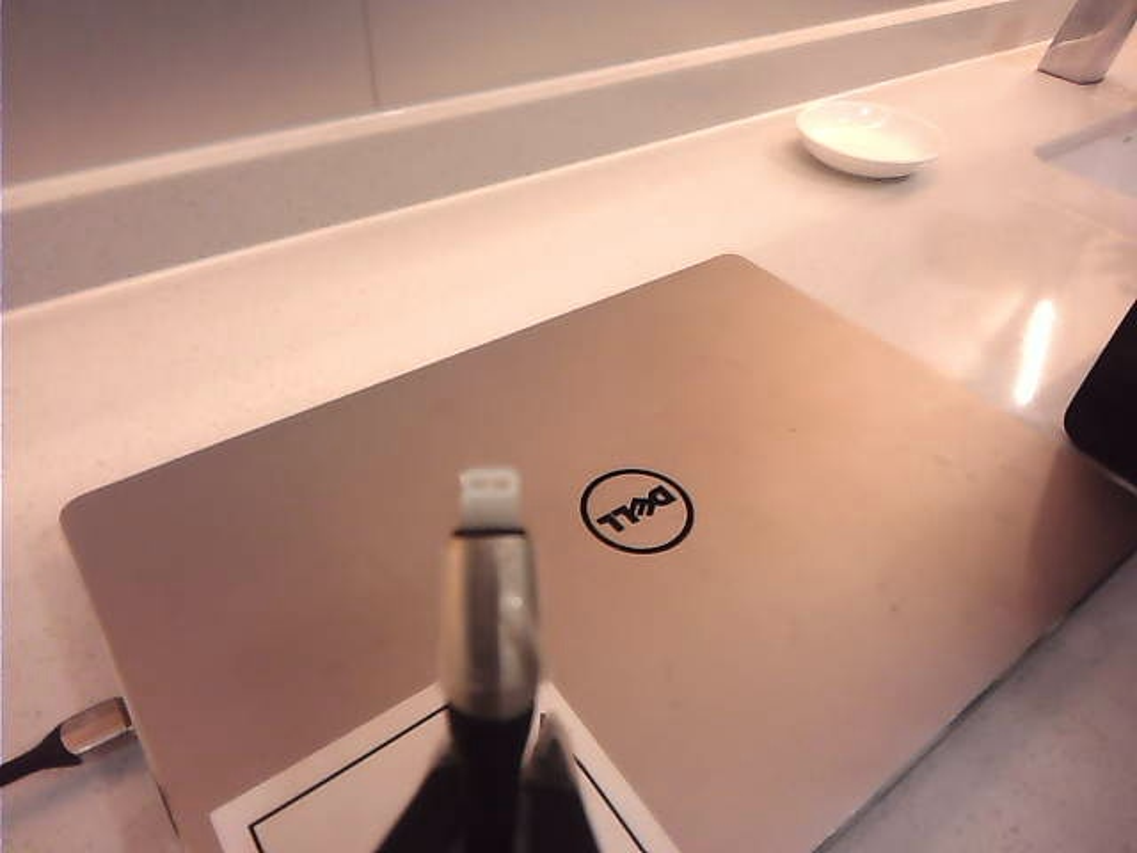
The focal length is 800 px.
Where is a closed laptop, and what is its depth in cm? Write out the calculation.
Position in the image: (711, 606)
Endpoints: (161, 779), (1058, 444)
Span in the image = √((1058 - 161)² + (779 - 444)²) = 958 px
True span ≈ 32.8 cm
Depth = focal length × true span / span in the image = 800 × 32.8 / 958 = 27.4 cm
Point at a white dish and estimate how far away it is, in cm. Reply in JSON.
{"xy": [869, 135], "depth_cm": 58.7}
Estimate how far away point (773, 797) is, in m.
0.212
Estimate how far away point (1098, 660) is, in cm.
27.1
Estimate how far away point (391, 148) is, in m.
0.453
